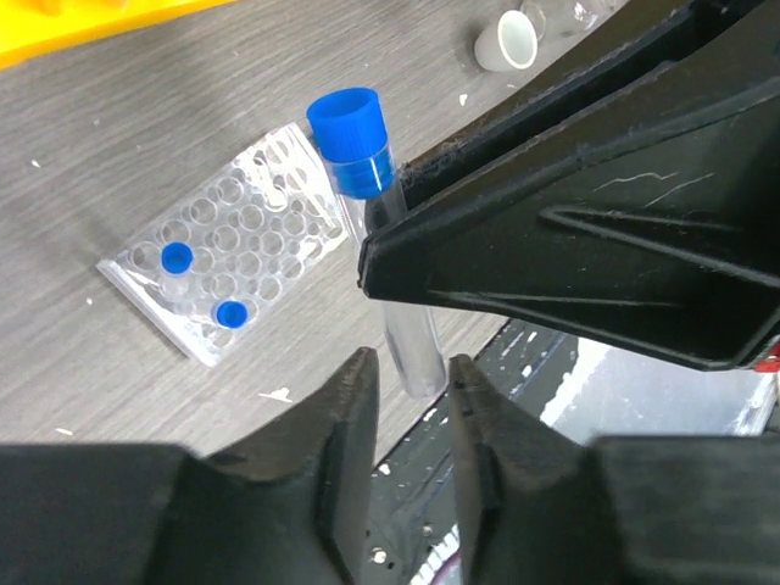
Query: In the frame, are the gripper jaws left or right of the small white cup?
Result: left
Query: Measured against the small white cup, does the small blue-capped vial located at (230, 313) sit left or right in the frame?
Result: left
Query: To reach the small white cup, which vertical direction in the picture must the small blue-capped vial travel?
Result: up
Query: relative to the camera, is the small white cup farther or closer than the small blue-capped vial?
Result: farther
